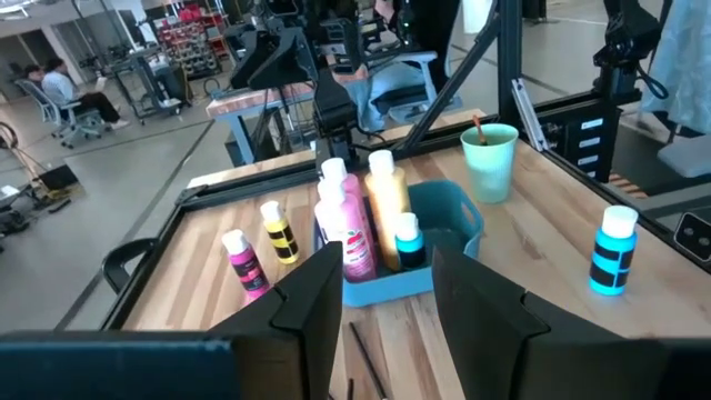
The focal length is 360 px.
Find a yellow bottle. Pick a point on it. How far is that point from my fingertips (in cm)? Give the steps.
Where the fingertips would meet: pixel (391, 265), depth ≈ 11.0 cm
Yellow bottle: pixel (386, 185), depth ≈ 41.7 cm
Forward = object depth - fingertip depth = 41.7 - 11.0 = 30.7 cm
Right of the fingertips ≈ 2.3 cm
Down from the fingertips ≈ -4.0 cm
Distance = sqrt(forward^2 + right^2 + down^2) = sqrt(30.7^2 + 2.3^2 + (-4.0)^2) = 31.0 cm
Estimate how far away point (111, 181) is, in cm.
359.1
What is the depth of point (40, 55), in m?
4.355
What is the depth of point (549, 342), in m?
0.055
